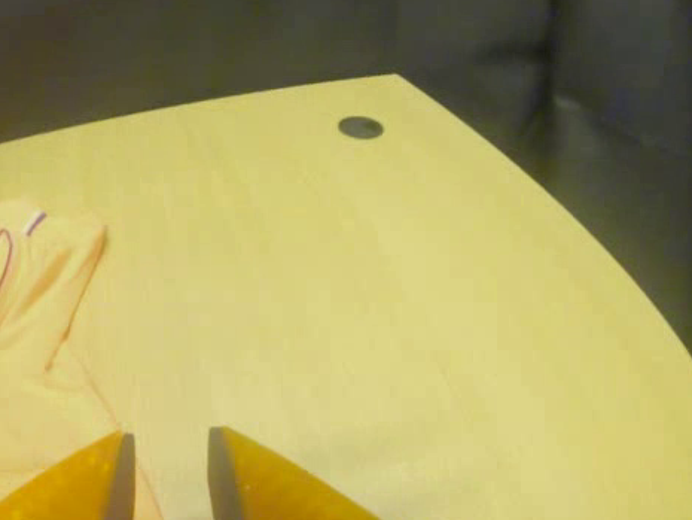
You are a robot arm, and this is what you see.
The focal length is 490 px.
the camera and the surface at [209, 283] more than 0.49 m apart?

No

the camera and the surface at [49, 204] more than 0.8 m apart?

No

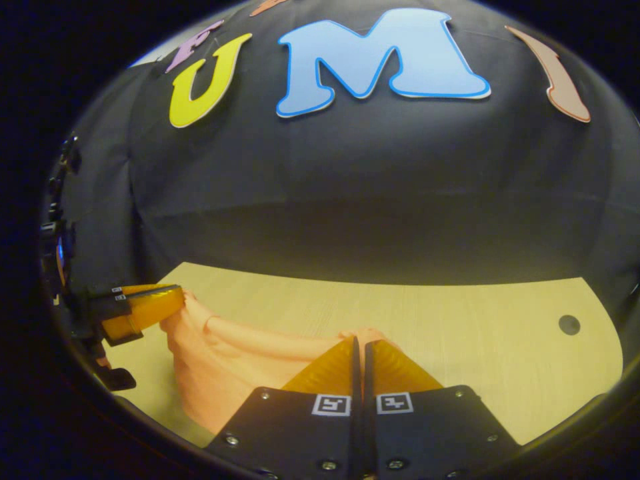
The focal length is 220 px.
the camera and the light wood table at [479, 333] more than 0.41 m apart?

No

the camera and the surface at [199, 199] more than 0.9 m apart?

No

